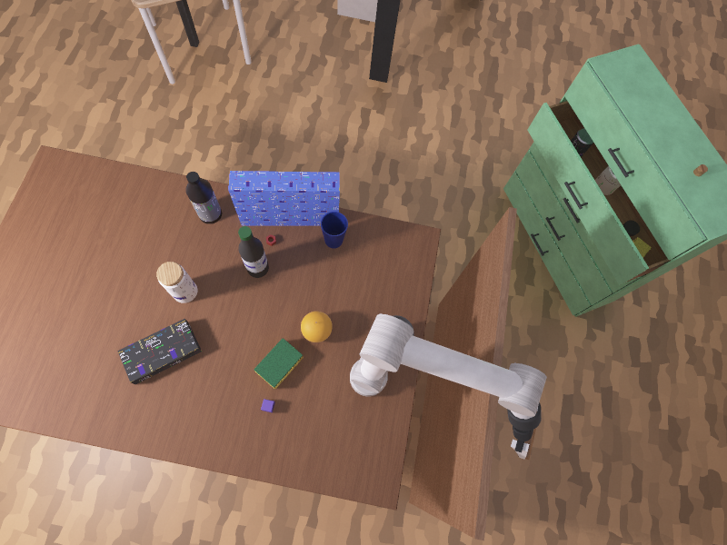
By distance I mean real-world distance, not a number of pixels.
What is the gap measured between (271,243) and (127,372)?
0.48 m

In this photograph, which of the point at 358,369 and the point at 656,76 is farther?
the point at 656,76

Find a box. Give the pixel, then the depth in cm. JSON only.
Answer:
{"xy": [283, 197], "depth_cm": 126.5}

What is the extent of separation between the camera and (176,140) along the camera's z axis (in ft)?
7.55

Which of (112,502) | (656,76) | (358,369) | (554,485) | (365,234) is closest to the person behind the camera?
(358,369)

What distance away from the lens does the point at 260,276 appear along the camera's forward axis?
1354 millimetres

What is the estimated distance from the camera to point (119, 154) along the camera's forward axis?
7.398ft

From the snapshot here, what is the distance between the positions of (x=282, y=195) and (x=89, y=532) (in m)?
1.41

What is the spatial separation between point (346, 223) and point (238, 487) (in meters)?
1.11

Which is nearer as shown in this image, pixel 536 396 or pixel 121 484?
pixel 536 396

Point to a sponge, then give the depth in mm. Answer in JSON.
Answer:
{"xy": [278, 363], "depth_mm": 1247}

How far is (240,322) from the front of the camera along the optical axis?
51.68 inches

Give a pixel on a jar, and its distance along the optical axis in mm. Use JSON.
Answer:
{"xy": [176, 282], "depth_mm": 1189}

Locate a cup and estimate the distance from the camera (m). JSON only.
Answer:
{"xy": [333, 227], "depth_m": 1.393}

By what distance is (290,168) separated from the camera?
229.0cm

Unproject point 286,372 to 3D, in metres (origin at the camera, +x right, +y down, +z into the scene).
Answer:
(-0.191, 0.250, 1.241)

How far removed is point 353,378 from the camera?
1158mm

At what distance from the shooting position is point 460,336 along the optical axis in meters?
1.55

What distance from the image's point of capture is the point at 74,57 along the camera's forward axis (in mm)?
2424

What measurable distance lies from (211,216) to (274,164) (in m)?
0.98

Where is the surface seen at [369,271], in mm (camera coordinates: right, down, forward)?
(16, -4, 1388)
